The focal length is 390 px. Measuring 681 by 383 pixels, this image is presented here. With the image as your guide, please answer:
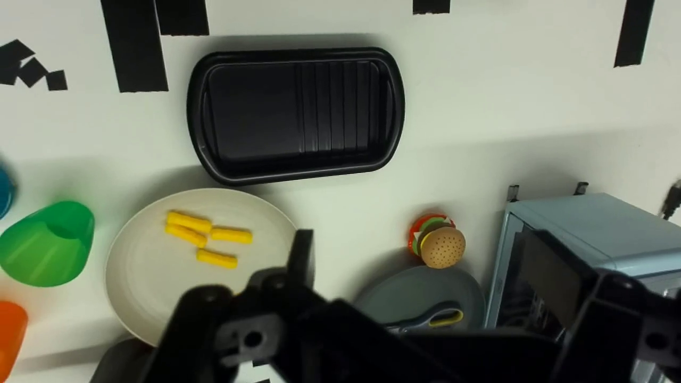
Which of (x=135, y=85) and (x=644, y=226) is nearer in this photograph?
(x=135, y=85)

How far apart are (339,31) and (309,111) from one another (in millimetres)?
99

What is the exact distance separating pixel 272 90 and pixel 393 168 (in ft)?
0.63

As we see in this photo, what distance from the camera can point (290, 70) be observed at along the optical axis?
0.45m

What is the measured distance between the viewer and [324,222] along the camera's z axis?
0.55 metres

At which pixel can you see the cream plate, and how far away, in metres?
(154,297), 0.519 metres

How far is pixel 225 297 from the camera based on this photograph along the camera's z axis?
0.11 metres

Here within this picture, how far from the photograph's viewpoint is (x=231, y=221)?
1.646 feet

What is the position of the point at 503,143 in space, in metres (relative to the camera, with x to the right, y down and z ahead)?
(0.234, -0.071, 0.570)

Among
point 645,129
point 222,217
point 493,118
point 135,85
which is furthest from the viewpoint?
point 645,129

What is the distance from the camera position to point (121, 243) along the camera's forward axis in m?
0.46

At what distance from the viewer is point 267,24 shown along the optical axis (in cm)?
43.0

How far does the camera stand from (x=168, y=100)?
0.43m

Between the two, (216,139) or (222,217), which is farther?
(222,217)

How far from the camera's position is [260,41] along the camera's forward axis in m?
0.43

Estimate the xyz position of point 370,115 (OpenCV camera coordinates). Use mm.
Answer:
(36, -98, 498)

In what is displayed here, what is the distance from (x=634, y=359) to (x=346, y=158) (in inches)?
16.99

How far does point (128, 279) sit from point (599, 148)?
0.71 meters

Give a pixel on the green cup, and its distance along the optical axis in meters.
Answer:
(44, 250), 0.426 meters
